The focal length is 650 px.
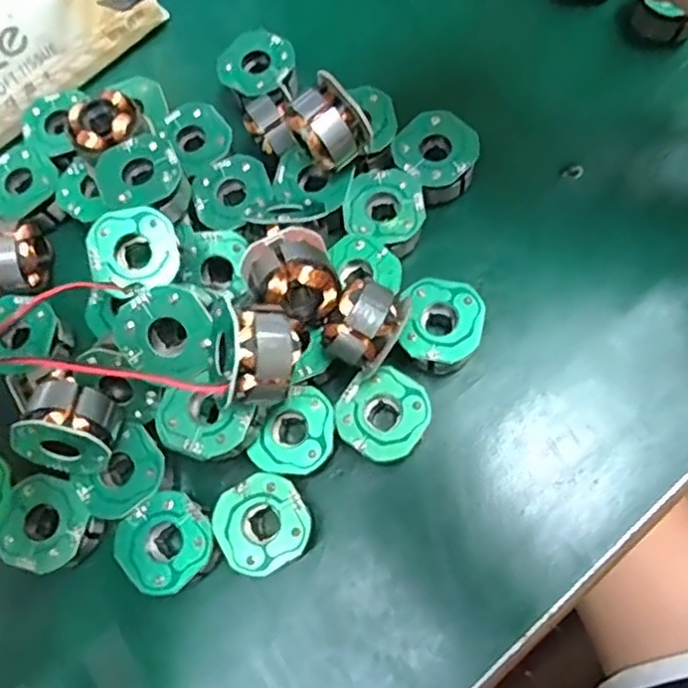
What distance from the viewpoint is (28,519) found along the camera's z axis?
22.4 cm

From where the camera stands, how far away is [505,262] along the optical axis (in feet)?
0.849

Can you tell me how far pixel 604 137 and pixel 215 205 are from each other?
16.1cm

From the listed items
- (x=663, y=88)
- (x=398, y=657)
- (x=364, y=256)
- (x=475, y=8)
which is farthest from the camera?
(x=475, y=8)

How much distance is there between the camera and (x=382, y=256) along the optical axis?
0.784 feet

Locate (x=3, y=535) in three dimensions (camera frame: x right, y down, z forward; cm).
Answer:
(-11.6, 6.5, 22.1)

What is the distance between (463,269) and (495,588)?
11.9 cm

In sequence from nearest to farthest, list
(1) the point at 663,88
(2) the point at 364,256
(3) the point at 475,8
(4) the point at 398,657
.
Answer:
1. (4) the point at 398,657
2. (2) the point at 364,256
3. (1) the point at 663,88
4. (3) the point at 475,8

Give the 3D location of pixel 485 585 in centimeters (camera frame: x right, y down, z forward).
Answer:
(4.9, 8.4, 22.6)

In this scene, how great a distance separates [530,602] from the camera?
0.222 metres

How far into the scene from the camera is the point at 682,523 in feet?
1.462

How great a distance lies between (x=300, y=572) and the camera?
228 mm

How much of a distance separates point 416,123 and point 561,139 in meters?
0.064

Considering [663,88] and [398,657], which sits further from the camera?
[663,88]

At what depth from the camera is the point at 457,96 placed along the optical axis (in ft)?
0.934

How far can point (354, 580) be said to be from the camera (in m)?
0.225

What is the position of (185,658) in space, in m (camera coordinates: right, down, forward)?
(-0.055, 0.109, 0.224)

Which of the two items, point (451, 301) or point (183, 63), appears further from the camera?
point (183, 63)

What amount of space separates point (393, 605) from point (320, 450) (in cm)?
5.9

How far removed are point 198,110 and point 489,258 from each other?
5.24 inches

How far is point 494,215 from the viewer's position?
10.44 inches

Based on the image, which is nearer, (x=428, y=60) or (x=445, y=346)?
(x=445, y=346)

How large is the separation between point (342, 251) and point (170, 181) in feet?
0.218
